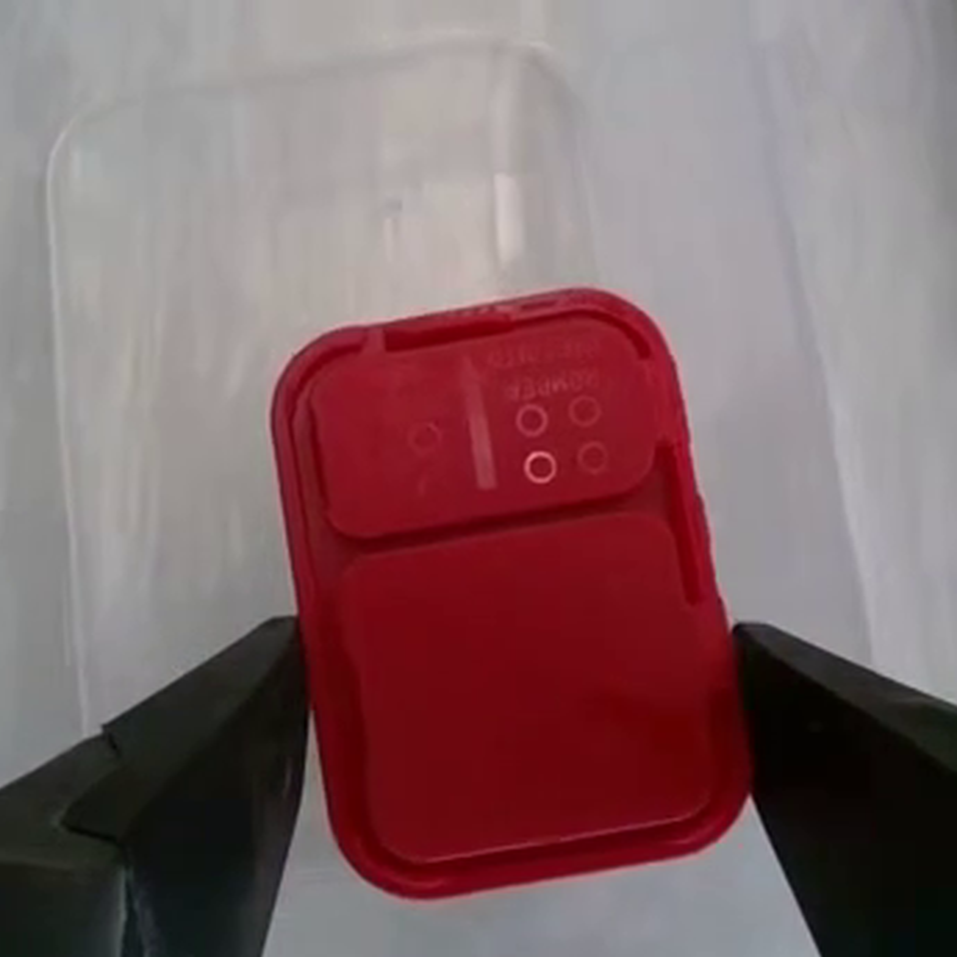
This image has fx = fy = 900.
What distance is the lid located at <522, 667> from the robot's fingertips?
1.3 centimeters
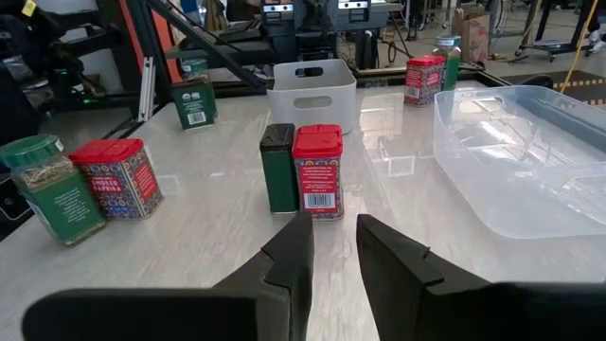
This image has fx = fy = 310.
What distance is the glossy green plastic lid located at <28, 151> from the robot's fingertips?
[a] 62.3 centimeters
[b] 30.1 centimeters
[c] 14.6 centimeters
b
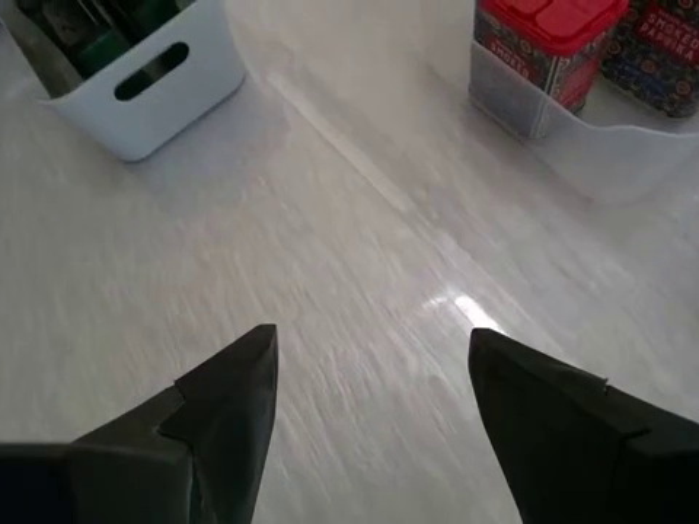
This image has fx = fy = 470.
What distance is the dark boxy tin located at <683, 42> from the robot's fingertips?
[a] 17.3 centimeters
[b] 26.4 centimeters
b
